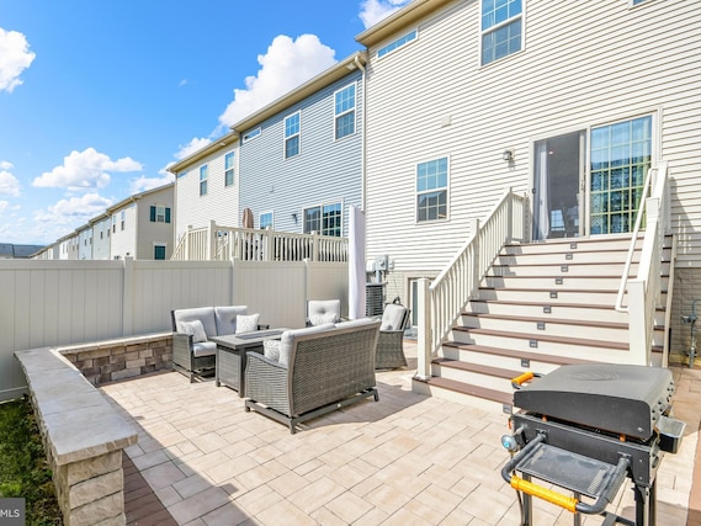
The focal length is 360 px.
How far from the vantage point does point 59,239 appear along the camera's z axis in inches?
1274

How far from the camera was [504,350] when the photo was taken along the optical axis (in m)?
4.87

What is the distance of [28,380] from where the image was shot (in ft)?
11.3

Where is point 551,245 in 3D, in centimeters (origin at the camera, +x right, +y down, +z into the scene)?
(349, -30, 653)

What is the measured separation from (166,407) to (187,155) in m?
14.4

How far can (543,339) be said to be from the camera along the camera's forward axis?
4.69 metres

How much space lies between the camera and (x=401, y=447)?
11.0 feet

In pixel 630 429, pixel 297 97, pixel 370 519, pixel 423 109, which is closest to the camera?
pixel 630 429

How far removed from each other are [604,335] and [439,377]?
2006mm

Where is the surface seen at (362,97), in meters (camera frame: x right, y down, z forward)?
(0.31, -4.40, 9.73)

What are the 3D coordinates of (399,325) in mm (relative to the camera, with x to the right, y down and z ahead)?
(806, 1040, 6100)

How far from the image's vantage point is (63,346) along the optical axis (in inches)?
194

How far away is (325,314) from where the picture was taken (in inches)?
295

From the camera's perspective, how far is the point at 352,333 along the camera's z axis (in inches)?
164

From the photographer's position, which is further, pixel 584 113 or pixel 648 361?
pixel 584 113

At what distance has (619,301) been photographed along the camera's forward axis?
391cm

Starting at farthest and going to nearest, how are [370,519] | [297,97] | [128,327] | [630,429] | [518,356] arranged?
[297,97] > [128,327] > [518,356] > [370,519] > [630,429]

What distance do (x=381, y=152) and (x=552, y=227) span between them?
4352mm

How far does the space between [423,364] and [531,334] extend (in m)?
1.50

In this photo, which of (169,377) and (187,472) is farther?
(169,377)

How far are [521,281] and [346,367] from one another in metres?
3.43

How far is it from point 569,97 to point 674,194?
2345 millimetres

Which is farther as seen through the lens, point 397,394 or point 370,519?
point 397,394
